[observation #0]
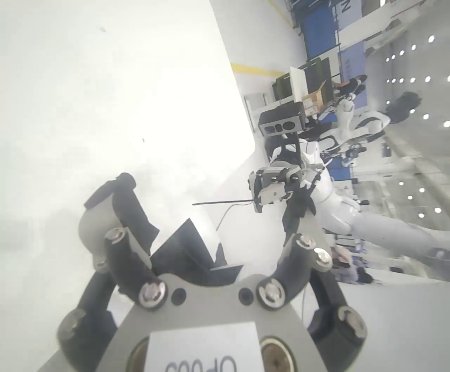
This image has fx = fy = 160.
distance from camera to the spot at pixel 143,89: 0.34 meters
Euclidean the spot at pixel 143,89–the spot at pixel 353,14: 7.83 meters
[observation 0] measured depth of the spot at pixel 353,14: 4.71 meters
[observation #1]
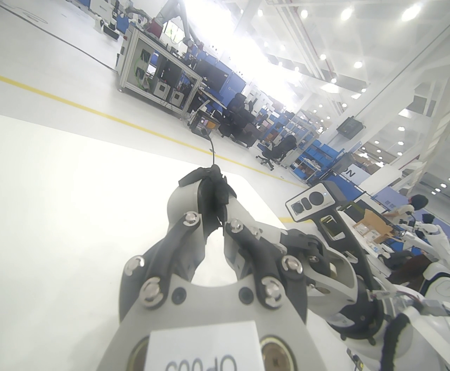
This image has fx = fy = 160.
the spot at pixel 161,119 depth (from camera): 2.78 meters
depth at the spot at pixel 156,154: 1.89 meters
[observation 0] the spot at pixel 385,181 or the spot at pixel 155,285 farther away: The spot at pixel 385,181
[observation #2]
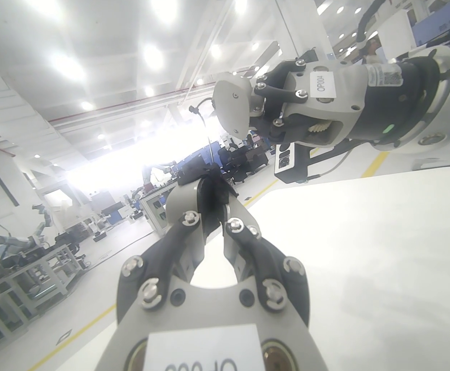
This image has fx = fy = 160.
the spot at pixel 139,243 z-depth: 3.71 meters
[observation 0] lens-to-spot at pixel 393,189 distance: 4.65 meters
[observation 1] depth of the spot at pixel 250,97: 4.38 meters
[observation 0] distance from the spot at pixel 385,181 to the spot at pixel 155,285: 7.10 meters
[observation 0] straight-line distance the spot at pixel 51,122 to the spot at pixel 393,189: 7.06 meters
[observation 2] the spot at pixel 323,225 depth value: 0.44 meters
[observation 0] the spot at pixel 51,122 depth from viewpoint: 0.23 meters
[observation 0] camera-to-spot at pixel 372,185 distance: 4.90 meters
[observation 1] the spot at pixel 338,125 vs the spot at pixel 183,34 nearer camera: The spot at pixel 183,34
